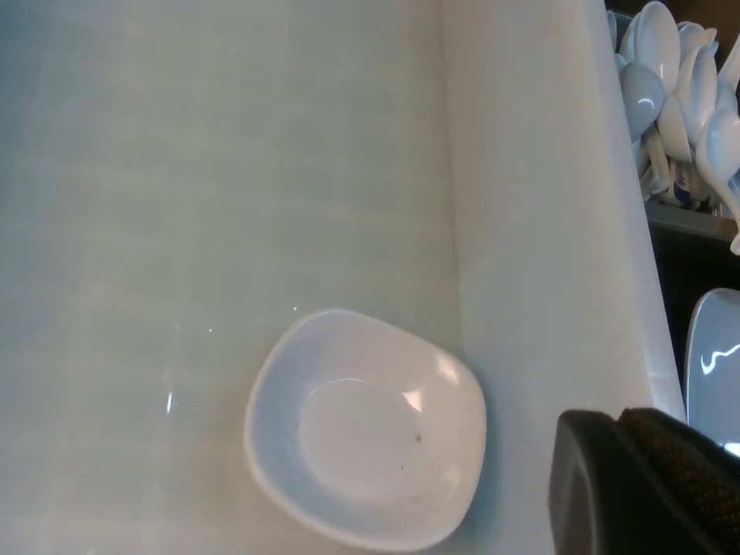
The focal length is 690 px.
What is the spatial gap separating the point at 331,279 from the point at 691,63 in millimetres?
305

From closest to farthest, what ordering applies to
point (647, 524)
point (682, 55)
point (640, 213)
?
point (647, 524) → point (640, 213) → point (682, 55)

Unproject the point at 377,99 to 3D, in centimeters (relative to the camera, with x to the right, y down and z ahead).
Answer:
(0.5, -12.7, 49.9)

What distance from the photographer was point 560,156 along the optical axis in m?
0.374

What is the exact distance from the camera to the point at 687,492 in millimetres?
93

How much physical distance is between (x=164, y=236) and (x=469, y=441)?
219 millimetres

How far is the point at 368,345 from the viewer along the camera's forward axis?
42.2 cm

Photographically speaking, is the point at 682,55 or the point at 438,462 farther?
the point at 682,55

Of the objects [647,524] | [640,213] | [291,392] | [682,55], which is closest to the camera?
[647,524]

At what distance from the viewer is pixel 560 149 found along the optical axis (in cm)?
37.6

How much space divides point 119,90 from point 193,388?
0.650ft

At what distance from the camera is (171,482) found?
0.356 metres

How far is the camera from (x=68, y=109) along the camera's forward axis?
420 millimetres

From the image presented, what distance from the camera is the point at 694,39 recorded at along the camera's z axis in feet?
1.779

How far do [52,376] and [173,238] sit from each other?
103mm

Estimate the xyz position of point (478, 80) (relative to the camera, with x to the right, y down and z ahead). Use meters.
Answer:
(0.072, -0.132, 0.472)

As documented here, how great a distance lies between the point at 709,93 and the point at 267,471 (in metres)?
0.410

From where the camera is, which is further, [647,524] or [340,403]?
[340,403]

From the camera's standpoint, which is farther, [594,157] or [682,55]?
[682,55]

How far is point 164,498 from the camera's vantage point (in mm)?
352

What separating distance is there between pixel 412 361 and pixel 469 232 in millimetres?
94

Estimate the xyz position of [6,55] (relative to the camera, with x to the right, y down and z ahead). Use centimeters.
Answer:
(-22.2, -13.6, 42.1)

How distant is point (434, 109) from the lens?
51.3cm
